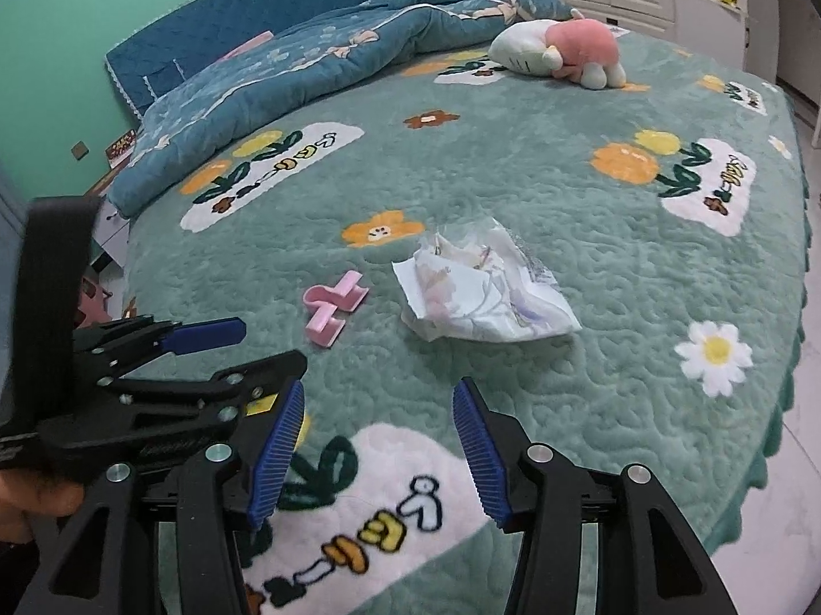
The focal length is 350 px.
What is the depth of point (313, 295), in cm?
31.2
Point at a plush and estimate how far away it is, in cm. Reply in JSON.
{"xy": [580, 50], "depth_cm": 41.5}
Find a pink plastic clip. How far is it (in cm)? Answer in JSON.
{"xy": [322, 300], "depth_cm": 30.7}
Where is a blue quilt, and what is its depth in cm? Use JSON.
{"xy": [341, 47], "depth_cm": 73.0}
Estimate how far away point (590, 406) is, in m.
0.188
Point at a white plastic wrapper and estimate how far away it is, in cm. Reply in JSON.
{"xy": [472, 282], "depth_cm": 20.7}
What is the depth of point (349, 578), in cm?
16.5
